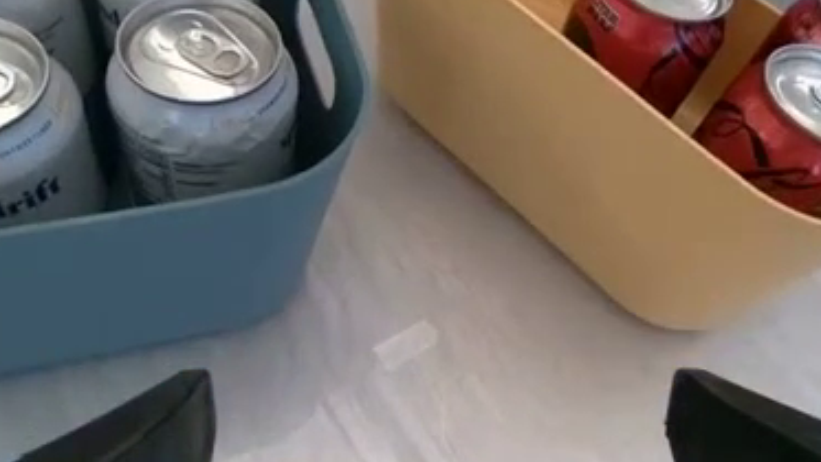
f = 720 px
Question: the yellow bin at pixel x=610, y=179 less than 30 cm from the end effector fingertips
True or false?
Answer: true

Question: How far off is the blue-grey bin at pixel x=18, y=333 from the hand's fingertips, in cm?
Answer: 19.1 cm

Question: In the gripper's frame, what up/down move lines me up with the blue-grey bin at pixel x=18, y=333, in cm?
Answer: down by 4.5 cm

